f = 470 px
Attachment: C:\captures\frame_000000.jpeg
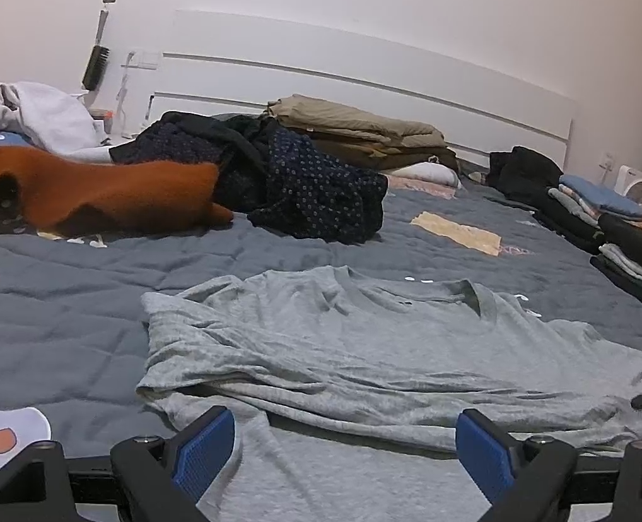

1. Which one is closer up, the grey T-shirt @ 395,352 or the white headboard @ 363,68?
The grey T-shirt
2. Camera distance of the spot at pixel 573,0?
1.67 m
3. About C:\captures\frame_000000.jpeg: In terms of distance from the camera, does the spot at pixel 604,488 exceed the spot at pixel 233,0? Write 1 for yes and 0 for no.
0
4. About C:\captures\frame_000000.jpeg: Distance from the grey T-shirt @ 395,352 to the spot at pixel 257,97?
1.54 m
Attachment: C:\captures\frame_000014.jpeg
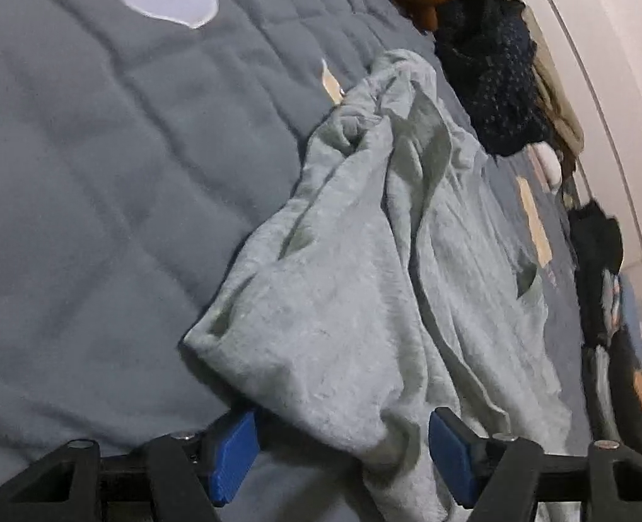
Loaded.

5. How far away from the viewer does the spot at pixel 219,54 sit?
0.19 m
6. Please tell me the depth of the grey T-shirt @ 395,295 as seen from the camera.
0.19 m
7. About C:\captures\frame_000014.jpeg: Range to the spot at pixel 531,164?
1.19 m
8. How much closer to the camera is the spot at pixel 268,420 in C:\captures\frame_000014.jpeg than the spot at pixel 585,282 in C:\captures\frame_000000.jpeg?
0.66 m
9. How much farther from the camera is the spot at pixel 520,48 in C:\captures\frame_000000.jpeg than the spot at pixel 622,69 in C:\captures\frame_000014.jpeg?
0.33 m
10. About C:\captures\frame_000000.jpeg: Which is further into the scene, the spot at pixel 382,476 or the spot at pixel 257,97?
The spot at pixel 257,97
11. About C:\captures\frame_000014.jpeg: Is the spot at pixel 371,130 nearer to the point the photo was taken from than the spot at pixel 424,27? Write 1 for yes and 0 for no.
1
